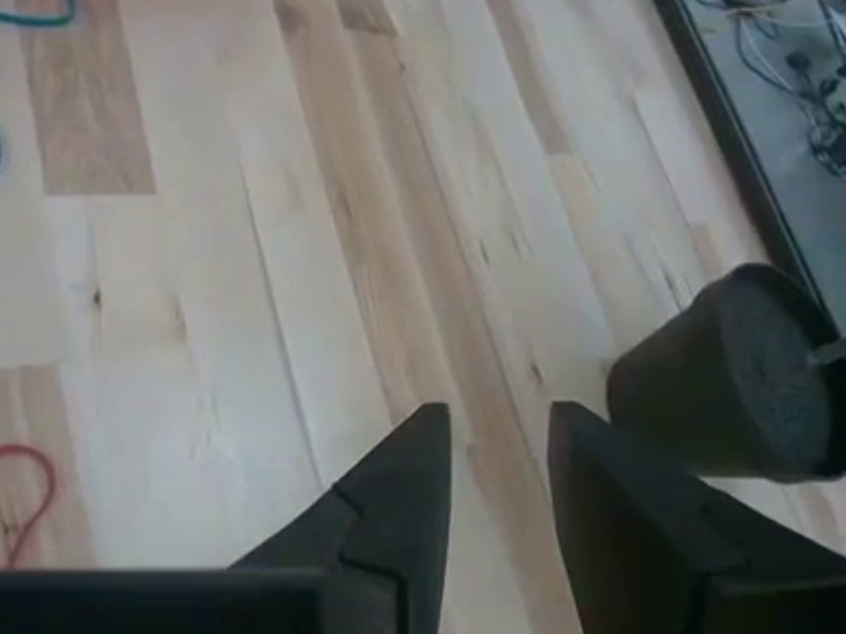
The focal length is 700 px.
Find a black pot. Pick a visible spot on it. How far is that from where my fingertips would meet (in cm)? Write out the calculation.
Where the fingertips would meet: pixel (504, 428), depth ≈ 10.9 cm
Black pot: pixel (717, 391), depth ≈ 35.2 cm
Forward = object depth - fingertip depth = 35.2 - 10.9 = 24.3 cm
Right of the fingertips ≈ 13.1 cm
Down from the fingertips ≈ 2.3 cm
Straight-line distance = √(forward² + right² + down²) = √(24.3² + 13.1² + 2.3²) = 27.7 cm
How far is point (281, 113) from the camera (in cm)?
38.0
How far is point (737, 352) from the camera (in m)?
0.369
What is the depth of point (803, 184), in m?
2.720
